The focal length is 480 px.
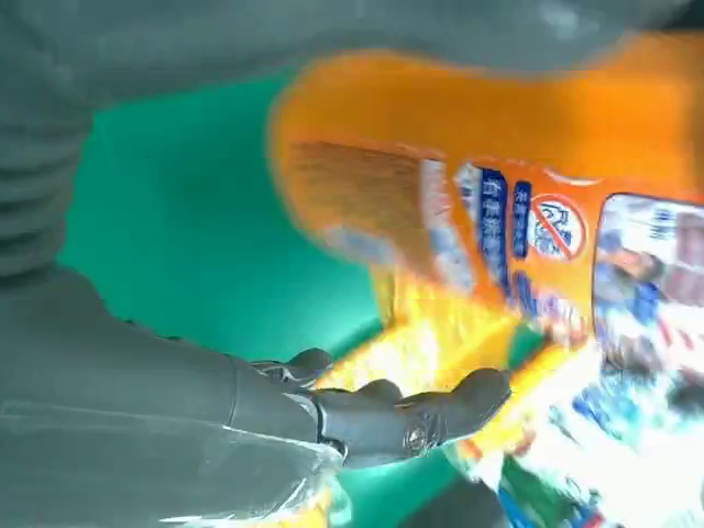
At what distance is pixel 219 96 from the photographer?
0.743 feet

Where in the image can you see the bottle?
(535, 166)

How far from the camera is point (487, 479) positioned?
740 mm

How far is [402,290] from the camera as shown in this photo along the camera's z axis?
384 mm

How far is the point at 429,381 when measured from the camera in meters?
0.502

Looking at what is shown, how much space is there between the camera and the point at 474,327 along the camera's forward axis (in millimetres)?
495

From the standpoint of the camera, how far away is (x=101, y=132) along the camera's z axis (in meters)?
0.208

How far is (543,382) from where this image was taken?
56.5cm
